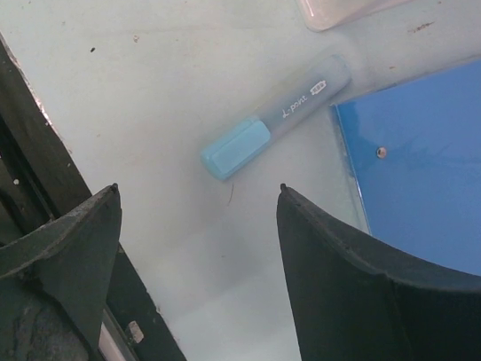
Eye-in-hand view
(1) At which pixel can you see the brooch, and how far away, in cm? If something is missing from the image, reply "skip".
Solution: skip
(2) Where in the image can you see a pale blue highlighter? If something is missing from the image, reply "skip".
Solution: (275, 121)
